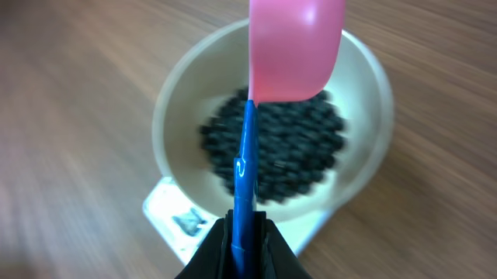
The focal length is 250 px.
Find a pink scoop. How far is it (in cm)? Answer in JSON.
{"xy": [296, 26], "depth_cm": 10.0}
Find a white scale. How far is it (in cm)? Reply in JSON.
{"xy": [182, 222], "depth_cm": 25.8}
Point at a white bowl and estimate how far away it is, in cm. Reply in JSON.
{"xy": [210, 73], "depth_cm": 23.5}
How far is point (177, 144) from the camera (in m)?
0.214
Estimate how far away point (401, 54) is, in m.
0.270
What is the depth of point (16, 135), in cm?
41.7
